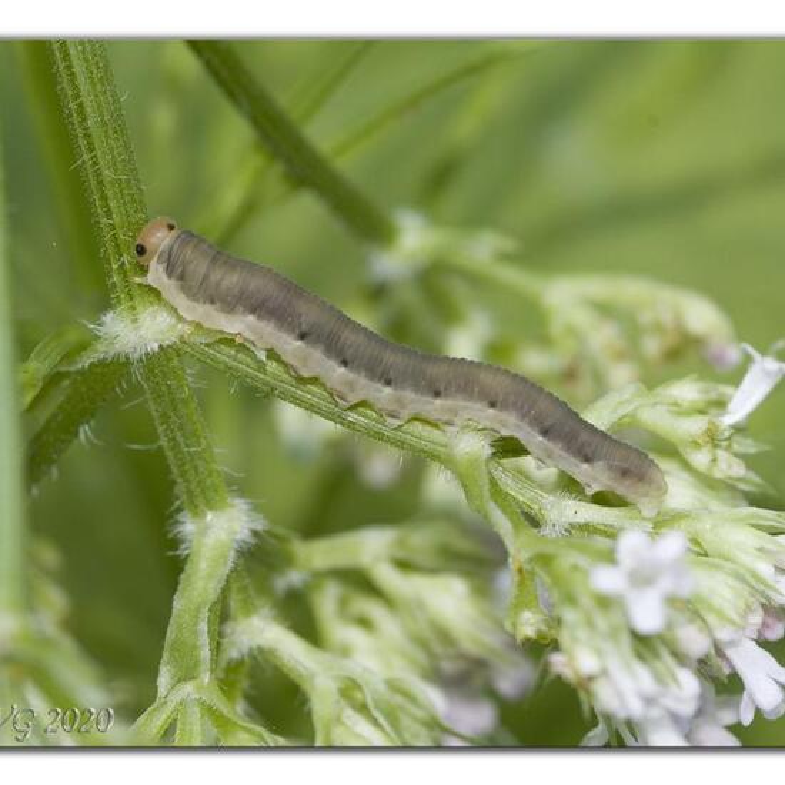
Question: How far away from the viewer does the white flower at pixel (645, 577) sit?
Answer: 0.071 m

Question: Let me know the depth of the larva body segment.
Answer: 0.082 m

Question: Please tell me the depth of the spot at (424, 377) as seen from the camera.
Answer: 0.082 m

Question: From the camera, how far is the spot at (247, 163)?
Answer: 0.093 m

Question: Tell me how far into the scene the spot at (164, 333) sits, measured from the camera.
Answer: 0.079 m

